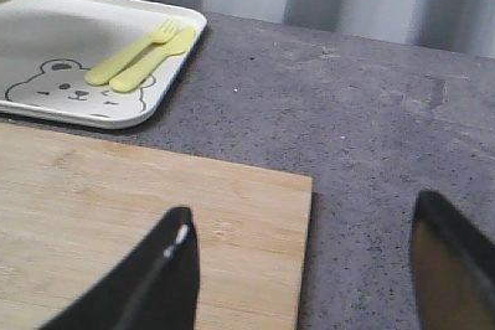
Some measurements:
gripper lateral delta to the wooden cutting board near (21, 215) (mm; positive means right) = -170
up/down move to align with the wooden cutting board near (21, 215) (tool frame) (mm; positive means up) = -136
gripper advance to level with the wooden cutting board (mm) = 218
